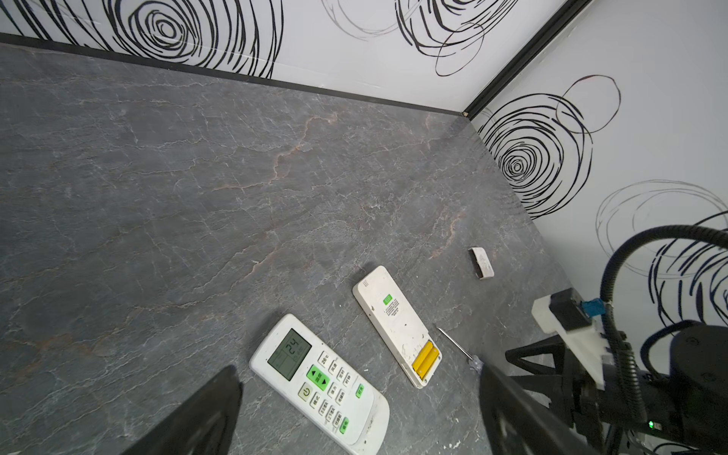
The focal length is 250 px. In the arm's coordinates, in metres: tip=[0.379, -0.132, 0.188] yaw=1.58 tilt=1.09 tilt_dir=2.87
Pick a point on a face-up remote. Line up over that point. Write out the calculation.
Face-up remote: pixel (294, 362)
Spot straight below the gripper: (263, 393)
Error right in the image ≈ 0.021 m
Error up in the image ≈ 0.024 m
Image right, in the arm's axes = (cos(yaw), sin(yaw)) = (cos(1.58), sin(1.58)) = (-0.009, 1.000)
Image up, in the arm's axes = (-sin(yaw), cos(yaw)) = (-1.000, -0.009)
Move = error right × image right + error up × image up = 0.021 × (-0.009, 1.000) + 0.024 × (-1.000, -0.009) = (-0.024, 0.021) m
Goal = tip + move = (0.379, -0.132) + (-0.024, 0.021) = (0.355, -0.111) m
Distance to move = √((-0.024)² + 0.021²) = 0.032 m
Already lined up (within 0.02 m)? 0.032 ≥ 0.02, so no
